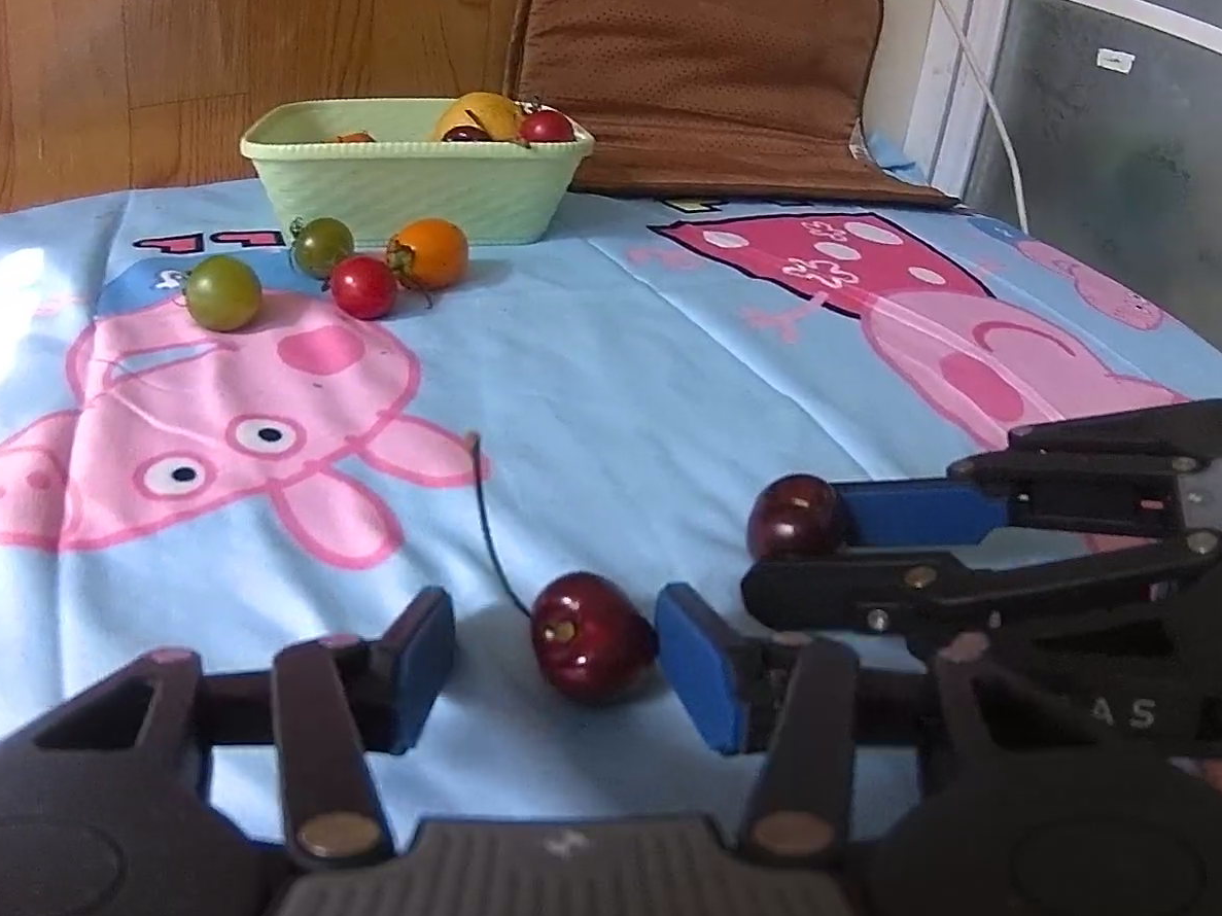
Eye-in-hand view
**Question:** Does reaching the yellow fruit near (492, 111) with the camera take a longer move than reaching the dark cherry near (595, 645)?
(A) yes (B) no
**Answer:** A

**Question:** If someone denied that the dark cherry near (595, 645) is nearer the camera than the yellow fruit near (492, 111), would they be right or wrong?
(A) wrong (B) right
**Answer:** A

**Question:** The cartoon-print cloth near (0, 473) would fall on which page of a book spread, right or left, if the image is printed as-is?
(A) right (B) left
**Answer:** B

